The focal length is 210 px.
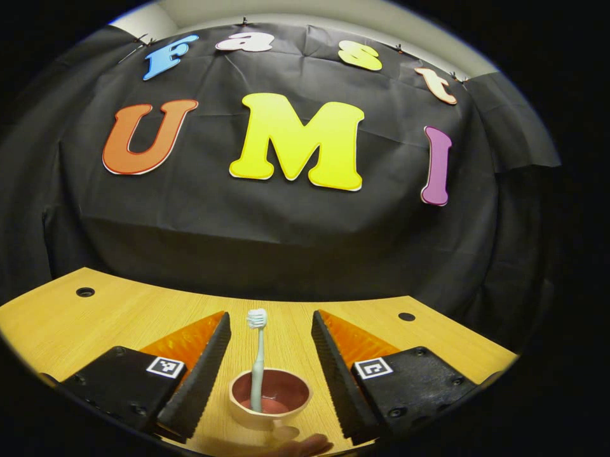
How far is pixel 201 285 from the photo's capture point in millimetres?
435

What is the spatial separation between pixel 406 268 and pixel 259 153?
558 millimetres

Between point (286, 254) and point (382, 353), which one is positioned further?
point (286, 254)

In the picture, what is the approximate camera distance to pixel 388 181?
51.4 centimetres

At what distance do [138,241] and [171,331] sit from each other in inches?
10.91

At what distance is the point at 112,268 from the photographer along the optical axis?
35.9 centimetres

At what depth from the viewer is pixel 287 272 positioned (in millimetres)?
481

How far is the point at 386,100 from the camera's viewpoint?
522 millimetres

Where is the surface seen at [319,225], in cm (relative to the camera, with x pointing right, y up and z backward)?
(3.4, 0.9, -47.7)

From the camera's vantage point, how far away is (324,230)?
48.0 cm

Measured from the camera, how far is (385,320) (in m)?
0.416

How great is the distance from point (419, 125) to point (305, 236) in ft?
1.887

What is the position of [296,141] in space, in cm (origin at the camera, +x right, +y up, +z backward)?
(-1.5, 24.4, -45.8)

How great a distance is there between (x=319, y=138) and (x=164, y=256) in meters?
0.510

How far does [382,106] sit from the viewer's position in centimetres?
51.8

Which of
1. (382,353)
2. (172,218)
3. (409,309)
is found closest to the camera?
(382,353)

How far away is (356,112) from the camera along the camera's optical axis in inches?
19.49

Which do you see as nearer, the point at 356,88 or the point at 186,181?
the point at 186,181

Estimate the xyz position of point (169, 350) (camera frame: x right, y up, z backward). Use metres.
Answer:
(-0.064, -0.069, -0.065)

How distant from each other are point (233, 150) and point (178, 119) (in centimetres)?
20.6

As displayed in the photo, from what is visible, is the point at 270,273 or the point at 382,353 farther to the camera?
the point at 270,273

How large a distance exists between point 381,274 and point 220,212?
18.57 inches

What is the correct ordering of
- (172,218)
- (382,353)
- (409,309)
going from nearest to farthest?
1. (382,353)
2. (172,218)
3. (409,309)
